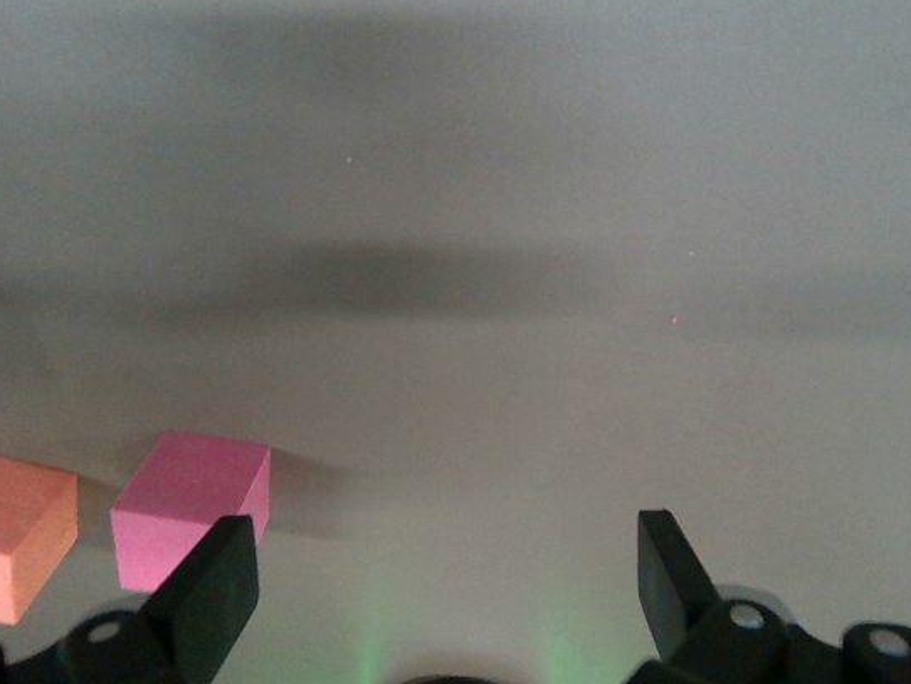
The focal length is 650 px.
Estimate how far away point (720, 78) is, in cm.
26.6
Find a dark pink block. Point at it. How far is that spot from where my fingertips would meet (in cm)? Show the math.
Where the fingertips would meet: at (448, 520), depth: about 16.4 cm
Dark pink block: at (197, 478), depth: about 34.3 cm
Forward = object depth - fingertip depth = 34.3 - 16.4 = 17.9 cm
Right of the fingertips: about -14.5 cm
Down from the fingertips: about 4.4 cm
Distance = sqrt(forward^2 + right^2 + down^2) = sqrt(17.9^2 + (-14.5)^2 + 4.4^2) = 23.5 cm
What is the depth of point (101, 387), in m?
0.355
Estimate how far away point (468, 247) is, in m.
0.307
